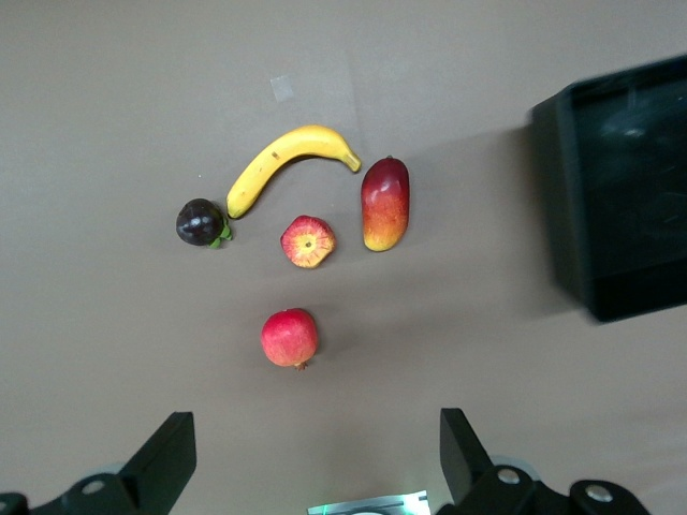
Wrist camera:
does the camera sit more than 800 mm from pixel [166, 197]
nope

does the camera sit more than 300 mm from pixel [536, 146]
yep

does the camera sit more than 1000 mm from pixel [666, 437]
nope

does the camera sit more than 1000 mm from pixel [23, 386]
nope

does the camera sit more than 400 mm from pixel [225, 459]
yep

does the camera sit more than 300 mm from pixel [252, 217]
yep

